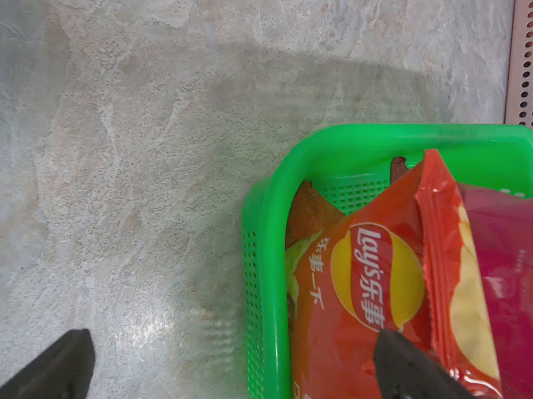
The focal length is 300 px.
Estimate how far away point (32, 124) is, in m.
0.194
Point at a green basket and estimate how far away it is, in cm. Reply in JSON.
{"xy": [473, 148], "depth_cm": 27.4}
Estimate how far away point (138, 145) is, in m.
0.224
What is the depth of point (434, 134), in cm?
22.7
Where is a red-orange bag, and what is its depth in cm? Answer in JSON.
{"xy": [357, 290], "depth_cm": 13.8}
